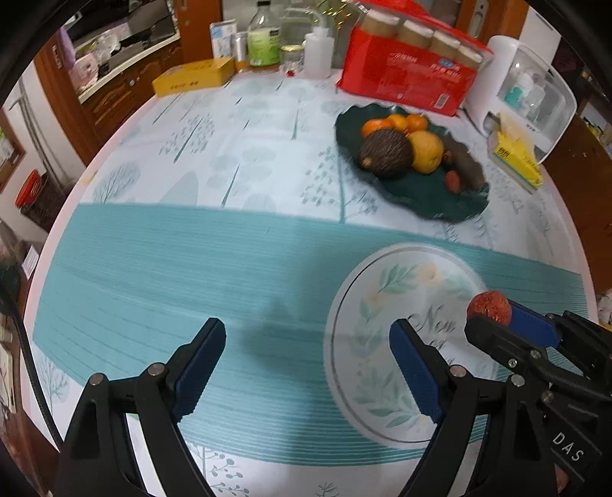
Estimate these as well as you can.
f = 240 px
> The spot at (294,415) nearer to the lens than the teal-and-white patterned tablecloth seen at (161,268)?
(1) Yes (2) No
1
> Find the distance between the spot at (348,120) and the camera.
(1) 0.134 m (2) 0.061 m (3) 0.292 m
3
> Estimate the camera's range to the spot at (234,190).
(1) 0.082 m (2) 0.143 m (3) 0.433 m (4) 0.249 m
4
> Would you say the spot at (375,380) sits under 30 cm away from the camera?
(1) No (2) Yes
2
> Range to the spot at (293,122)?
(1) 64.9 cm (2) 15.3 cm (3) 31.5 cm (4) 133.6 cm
3
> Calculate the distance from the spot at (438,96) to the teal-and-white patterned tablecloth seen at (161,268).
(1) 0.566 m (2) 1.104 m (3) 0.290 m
1
